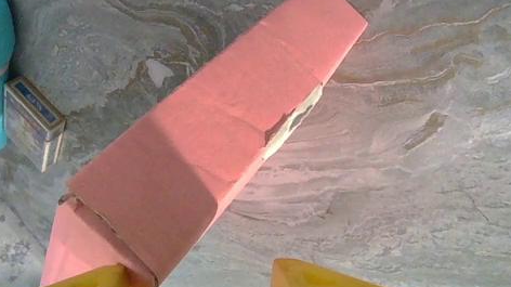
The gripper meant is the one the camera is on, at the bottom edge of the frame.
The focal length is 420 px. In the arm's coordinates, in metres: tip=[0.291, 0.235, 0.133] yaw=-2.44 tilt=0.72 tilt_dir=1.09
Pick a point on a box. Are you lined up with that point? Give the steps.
Box: at (140, 205)
Spot straight below the gripper: (392, 57)
Error right in the image ≈ -0.017 m
Error up in the image ≈ 0.014 m, after correcting for the viewing angle (in raw pixels, the point is below the landing spot)
Image right, in the arm's axes = (cos(yaw), sin(yaw)) = (cos(-2.44), sin(-2.44)) = (-0.764, -0.645)
Image up, in the arm's axes = (-sin(yaw), cos(yaw)) = (0.645, -0.764)
Move = error right × image right + error up × image up = -0.017 × (-0.764, -0.645) + 0.014 × (0.645, -0.764) = (0.022, 0.000) m
Target = tip + move = (0.291, 0.235) + (0.022, 0.000) = (0.313, 0.235) m
Distance to move = √(0.022² + 0.000²) = 0.022 m
Lined up (within 0.02 m)? 0.022 ≥ 0.02, so no
